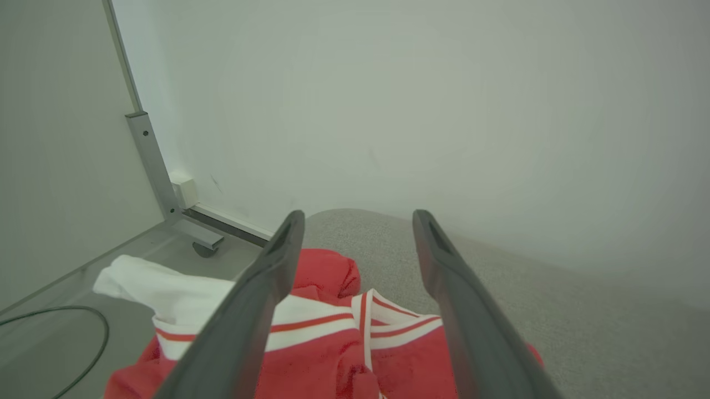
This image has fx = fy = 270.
- point-to-point distance the metal frame post at pixel (150, 160)–the spot at (194, 187): 126 mm
- the metal frame post at pixel (150, 160) camera depth: 656 mm
- measured distance the spot at (239, 131) to the spot at (346, 187): 285 mm
- farther from viewpoint the spot at (213, 176) vs the spot at (346, 187): The spot at (213, 176)
